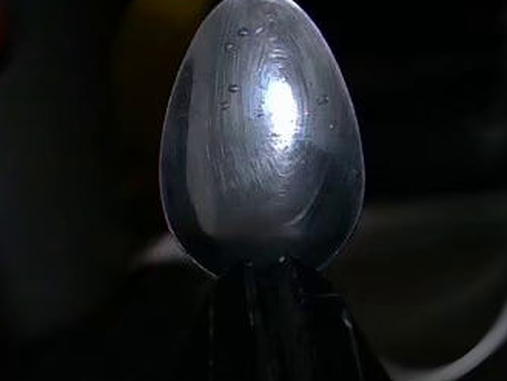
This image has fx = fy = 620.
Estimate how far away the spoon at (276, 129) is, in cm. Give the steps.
Real span: about 4.1 cm
Edge pixels: (162, 138), (356, 123)
Span in pixels = sqrt((356 - 162)^2 + (138 - 123)^2) = 195 px
Depth = focal length * real span / span in pixels = 620 * 4.1 / 195 = 13.0 cm
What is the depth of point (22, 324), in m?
0.317
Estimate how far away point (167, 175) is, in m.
0.128
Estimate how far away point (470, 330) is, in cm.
48.2
